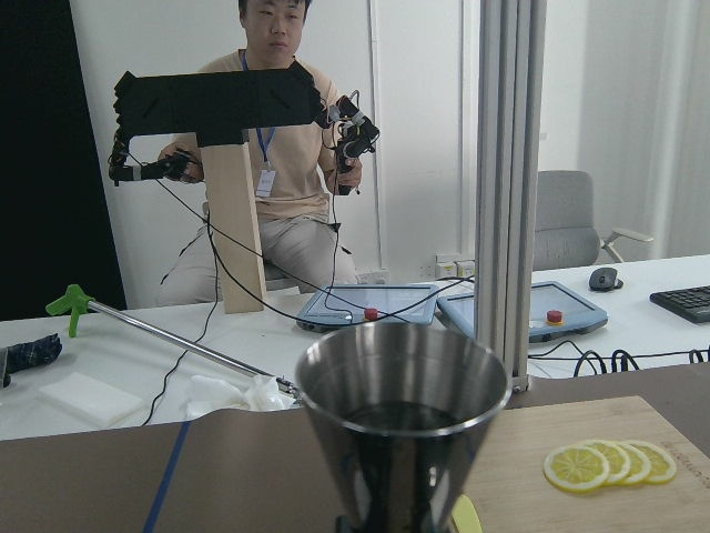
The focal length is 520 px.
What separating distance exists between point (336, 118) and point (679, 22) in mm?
1825

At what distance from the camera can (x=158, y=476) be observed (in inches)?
21.61

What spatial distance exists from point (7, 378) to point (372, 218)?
1873mm

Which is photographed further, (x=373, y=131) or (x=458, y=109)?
(x=458, y=109)

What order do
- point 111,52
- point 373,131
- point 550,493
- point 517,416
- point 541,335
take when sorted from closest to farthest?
point 550,493, point 517,416, point 541,335, point 373,131, point 111,52

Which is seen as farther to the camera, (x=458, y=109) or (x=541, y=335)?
(x=458, y=109)

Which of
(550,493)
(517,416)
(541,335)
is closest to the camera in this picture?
(550,493)

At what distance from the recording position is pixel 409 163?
8.386 ft

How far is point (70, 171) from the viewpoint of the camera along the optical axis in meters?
2.220

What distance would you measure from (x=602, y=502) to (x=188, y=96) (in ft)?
3.396

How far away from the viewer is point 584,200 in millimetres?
2246

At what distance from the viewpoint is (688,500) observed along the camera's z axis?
1.477 feet

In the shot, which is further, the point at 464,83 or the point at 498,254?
the point at 464,83

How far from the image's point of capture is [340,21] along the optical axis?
231.4cm

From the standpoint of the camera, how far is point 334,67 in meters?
2.372

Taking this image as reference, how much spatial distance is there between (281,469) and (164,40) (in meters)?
2.177

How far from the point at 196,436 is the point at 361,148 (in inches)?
31.89

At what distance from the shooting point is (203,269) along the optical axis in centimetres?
144.8

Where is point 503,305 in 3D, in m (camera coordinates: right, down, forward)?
(0.175, 0.043, 0.614)

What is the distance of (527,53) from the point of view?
1.754 feet

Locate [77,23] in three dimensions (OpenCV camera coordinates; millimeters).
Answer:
(-1165, -1027, 2147)

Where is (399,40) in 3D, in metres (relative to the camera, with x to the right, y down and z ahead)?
(0.203, -1.051, 2.370)

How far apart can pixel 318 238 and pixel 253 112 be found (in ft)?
1.623
